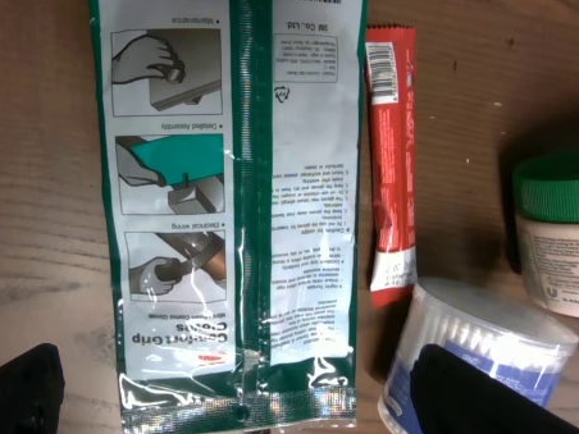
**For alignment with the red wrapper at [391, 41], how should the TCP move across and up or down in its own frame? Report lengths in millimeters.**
Move the gripper 83 mm to the right and 60 mm up.

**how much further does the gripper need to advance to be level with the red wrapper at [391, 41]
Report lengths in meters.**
0.17 m ahead.

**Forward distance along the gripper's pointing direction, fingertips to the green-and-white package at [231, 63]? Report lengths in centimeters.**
Estimated 14 cm.

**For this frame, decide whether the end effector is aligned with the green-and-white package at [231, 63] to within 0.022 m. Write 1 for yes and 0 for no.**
0

